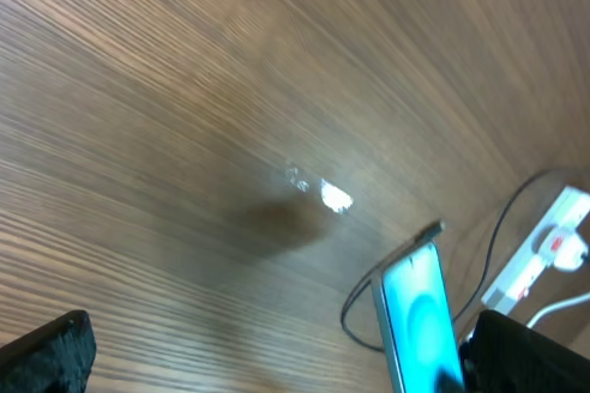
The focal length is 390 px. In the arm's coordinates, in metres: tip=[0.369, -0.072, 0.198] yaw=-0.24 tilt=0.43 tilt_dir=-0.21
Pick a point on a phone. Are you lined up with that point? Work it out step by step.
Phone: pixel (420, 320)
Where the gripper would land: (156, 121)
Error right in the picture ≈ 0.118 m
Error up in the picture ≈ -0.094 m
Picture right, in the arm's axes = (cos(yaw), sin(yaw)) = (cos(-0.24), sin(-0.24)) = (0.971, -0.238)
Picture up, in the arm's axes = (-sin(yaw), cos(yaw)) = (0.238, 0.971)
Move = error right × picture right + error up × picture up = 0.118 × (0.971, -0.238) + (-0.094) × (0.238, 0.971) = (0.092, -0.119) m
Goal = tip + move = (0.369, -0.072) + (0.092, -0.119) = (0.461, -0.191) m
Length of the move = √(0.092² + (-0.119)²) = 0.150 m
Lined up (within 0.02 m)? 0.150 ≥ 0.02, so no
